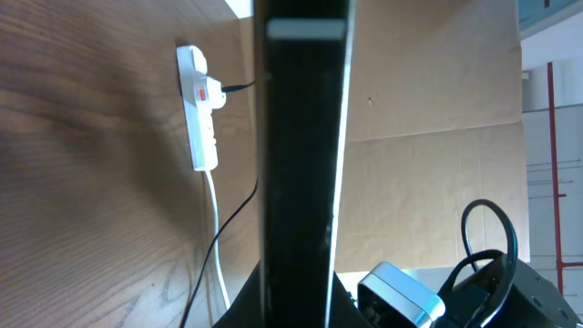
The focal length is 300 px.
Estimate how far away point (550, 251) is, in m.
3.251
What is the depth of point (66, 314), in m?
0.242
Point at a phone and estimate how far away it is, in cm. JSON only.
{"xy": [301, 156], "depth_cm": 4.8}
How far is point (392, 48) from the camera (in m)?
0.870
